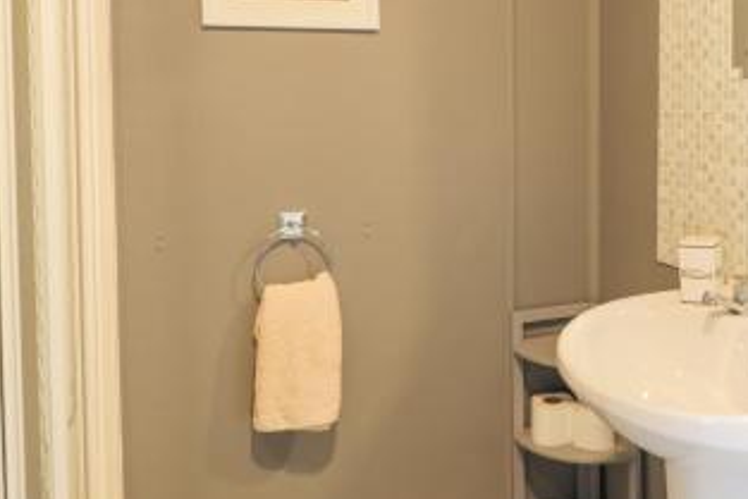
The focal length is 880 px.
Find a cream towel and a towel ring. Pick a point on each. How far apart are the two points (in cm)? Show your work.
Cream towel: pixel (297, 356), depth ≈ 171.7 cm
Towel ring: pixel (292, 239), depth ≈ 177.8 cm
Difference across the image ≈ 22.1 cm
Depth difference = 177.8 - 171.7 = 6.1 cm
Distance = √(difference across the image² + depth difference²) = √(22.1² + 6.1²) = 22.9 cm
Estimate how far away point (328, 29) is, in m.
1.787
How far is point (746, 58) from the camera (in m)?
1.536
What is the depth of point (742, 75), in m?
1.542
